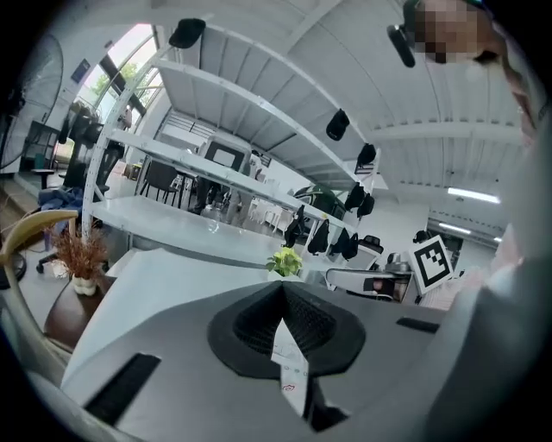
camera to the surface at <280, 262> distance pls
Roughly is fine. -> 0.4 metres, roughly.
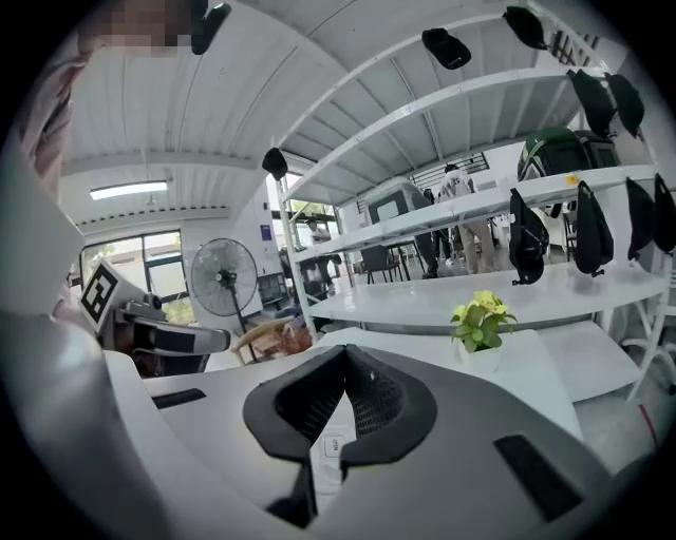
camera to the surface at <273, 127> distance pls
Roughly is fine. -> 1.6 metres, roughly.
